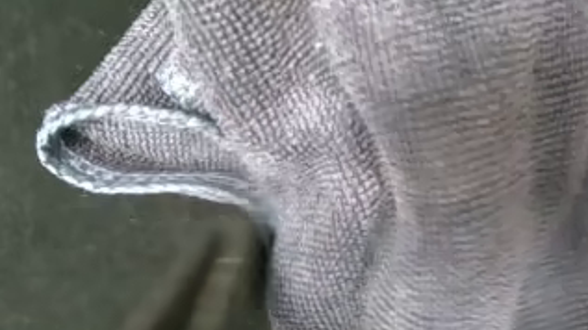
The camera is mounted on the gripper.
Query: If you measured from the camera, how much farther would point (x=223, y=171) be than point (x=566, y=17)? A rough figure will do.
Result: About 4 cm.
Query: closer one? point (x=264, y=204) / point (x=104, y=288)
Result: Point (x=264, y=204).
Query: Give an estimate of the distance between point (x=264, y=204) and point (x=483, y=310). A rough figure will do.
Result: About 4 cm.
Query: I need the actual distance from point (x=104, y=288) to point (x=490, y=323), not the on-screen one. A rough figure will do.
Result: About 9 cm.
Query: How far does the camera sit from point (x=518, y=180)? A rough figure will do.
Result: About 8 cm.
